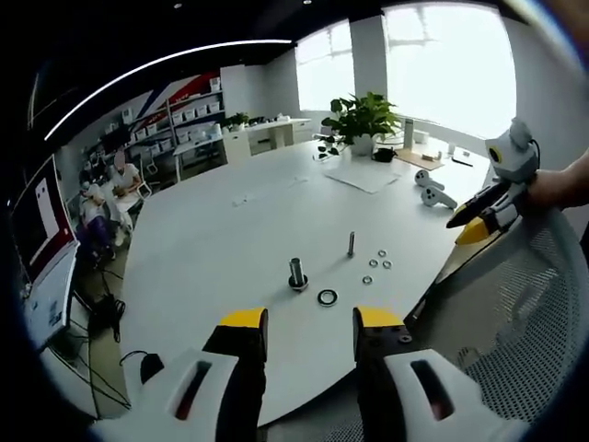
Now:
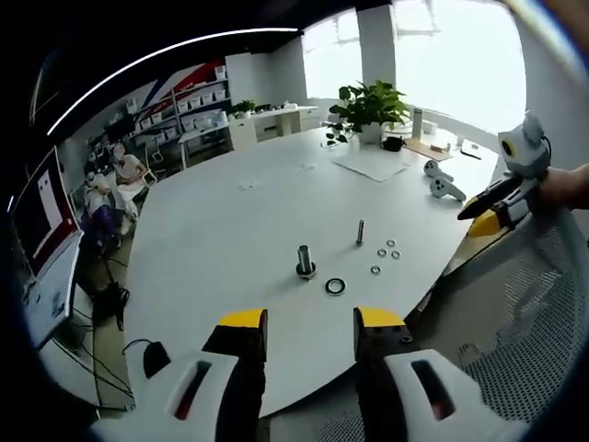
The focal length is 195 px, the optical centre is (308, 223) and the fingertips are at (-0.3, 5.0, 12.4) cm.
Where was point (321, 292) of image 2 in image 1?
[314, 303]
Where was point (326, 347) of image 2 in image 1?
[321, 356]
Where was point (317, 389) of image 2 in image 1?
[317, 395]
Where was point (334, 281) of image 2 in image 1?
[326, 292]
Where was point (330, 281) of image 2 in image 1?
[323, 292]
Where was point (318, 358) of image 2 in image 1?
[315, 367]
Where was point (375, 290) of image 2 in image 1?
[367, 300]
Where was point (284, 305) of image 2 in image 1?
[279, 316]
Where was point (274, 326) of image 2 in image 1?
[272, 334]
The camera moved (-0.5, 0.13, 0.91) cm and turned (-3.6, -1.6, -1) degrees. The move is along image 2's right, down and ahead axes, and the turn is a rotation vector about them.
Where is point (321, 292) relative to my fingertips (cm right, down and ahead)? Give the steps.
In image 1: (314, 303)
Lens distortion: small
Without the rotation = (314, 303) rotated by (3.6, 1.6, 1) degrees = (318, 289)
Parallax in x = 318 − 321 = -3 px, too small to triangulate
Depth by eye ≈ 32.0 cm
Right of the camera ≈ 2.3 cm
Down from the camera ≈ 11.8 cm
From the fingertips = (right, down, depth) − fingertips = (2.3, 11.8, 32.0) − (-0.3, 5.0, 12.4) = (2.6, 6.8, 19.6) cm
Between the fingers? no
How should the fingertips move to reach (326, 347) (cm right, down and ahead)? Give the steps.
In image 1: (321, 356)
Lens distortion: too large to triangulate
Depth by eye ≈ 24.2 cm
Right of the camera ≈ 2.6 cm
Down from the camera ≈ 18.1 cm
From the fingertips = (right, down, depth) − fingertips = (2.6, 18.1, 24.2) − (-0.3, 5.0, 12.4) = (2.9, 13.1, 11.8) cm
Between the fingers? no
